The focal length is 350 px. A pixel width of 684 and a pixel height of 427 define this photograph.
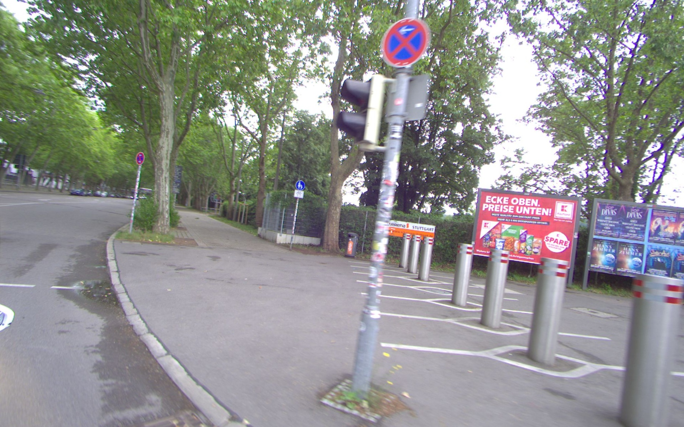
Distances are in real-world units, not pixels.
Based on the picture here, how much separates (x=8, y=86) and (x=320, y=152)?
32.8m

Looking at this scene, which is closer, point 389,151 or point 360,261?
point 389,151

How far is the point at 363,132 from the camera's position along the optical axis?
3093mm

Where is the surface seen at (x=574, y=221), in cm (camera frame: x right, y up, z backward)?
(903, 4, -1376)

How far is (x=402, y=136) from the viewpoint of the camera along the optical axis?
3.05 m

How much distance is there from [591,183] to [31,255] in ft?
121

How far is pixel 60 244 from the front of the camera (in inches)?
374

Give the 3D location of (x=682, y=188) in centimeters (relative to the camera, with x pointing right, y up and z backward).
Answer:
(2637, 257, -2736)

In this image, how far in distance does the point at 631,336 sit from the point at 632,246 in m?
8.95

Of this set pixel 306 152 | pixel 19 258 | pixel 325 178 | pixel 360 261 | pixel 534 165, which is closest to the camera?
pixel 19 258

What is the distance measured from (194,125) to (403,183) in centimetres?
1707

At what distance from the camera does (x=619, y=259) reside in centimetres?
1338

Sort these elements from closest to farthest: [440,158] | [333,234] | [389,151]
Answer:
1. [389,151]
2. [333,234]
3. [440,158]

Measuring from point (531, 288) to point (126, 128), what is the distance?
41.7 m

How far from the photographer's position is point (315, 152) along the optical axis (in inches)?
1915

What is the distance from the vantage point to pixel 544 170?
3182 cm

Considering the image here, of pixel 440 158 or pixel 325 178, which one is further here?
pixel 325 178

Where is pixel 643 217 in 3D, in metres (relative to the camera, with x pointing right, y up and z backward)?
(11.33, 0.22, -13.26)

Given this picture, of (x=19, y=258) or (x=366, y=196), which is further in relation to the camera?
(x=366, y=196)

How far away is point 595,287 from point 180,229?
2014 cm

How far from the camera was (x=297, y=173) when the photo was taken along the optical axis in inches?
2005

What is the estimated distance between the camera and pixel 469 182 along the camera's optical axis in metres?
27.3

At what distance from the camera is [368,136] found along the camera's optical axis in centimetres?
297
